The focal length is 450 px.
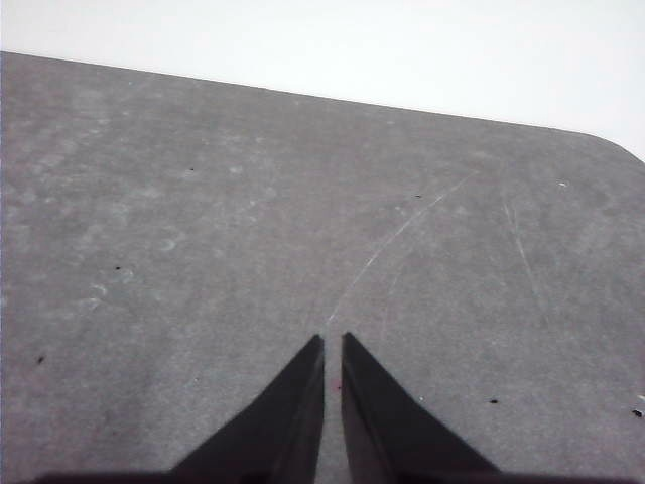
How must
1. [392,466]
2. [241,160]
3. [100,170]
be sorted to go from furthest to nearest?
[241,160], [100,170], [392,466]

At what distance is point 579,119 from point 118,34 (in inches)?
27.66

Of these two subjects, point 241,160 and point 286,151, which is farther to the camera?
point 286,151

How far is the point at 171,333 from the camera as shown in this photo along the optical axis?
26.8 centimetres

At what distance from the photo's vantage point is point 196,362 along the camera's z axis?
25.4 centimetres

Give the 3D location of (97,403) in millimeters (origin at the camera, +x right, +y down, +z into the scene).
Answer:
(-114, 80, 224)

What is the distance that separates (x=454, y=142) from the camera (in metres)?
0.621

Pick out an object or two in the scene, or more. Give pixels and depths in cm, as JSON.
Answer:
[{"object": "pale scratch", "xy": [402, 229], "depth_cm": 40.9}]

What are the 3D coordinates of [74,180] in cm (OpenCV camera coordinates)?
(-21.8, -5.1, 38.8)

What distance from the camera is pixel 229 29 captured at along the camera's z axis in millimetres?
639

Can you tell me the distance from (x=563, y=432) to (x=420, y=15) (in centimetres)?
56.7

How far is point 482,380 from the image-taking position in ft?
0.909

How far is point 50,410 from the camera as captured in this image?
21.7cm

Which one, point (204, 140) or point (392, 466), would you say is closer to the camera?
point (392, 466)

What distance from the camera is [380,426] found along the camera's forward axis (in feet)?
0.253

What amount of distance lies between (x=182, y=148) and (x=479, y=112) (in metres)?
0.467

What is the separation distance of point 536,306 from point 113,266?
30.7cm

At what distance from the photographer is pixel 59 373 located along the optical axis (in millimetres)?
235
